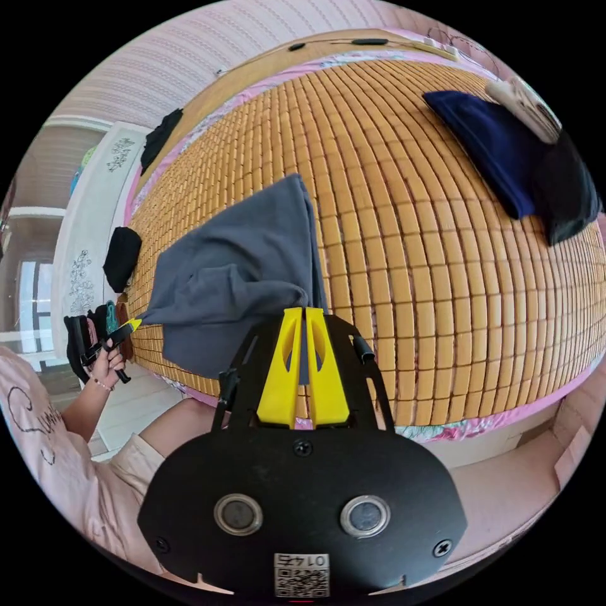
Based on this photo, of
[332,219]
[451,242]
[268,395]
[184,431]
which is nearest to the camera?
[268,395]

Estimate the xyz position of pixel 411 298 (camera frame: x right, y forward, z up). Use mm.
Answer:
(142, 201, 14)

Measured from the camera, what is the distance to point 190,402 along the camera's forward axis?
19.55 inches

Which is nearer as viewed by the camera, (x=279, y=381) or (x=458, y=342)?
(x=279, y=381)

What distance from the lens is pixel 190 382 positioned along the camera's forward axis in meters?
0.420

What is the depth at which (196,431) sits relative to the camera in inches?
16.71

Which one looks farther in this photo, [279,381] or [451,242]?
[451,242]

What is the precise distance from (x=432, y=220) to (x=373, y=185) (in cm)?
9.9

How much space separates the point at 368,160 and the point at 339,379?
1.045ft

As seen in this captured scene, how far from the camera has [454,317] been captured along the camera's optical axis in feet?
0.579

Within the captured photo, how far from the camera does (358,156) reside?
0.219 meters

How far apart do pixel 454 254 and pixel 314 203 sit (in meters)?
0.218

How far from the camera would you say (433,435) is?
0.614 ft

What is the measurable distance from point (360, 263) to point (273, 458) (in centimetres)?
23.2

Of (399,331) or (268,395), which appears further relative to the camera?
(399,331)

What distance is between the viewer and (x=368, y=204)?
0.217 m

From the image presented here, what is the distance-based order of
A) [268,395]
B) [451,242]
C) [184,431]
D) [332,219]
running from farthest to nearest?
1. [184,431]
2. [332,219]
3. [451,242]
4. [268,395]

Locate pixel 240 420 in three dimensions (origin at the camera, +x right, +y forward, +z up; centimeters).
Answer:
(-2.2, 5.5, -4.0)

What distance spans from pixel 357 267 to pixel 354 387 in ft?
0.632

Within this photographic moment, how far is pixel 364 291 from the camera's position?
0.226 meters

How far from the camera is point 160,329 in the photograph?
1.598 ft

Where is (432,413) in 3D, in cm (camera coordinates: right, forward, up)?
(18.7, 18.5, -14.7)

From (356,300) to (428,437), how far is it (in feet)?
0.830
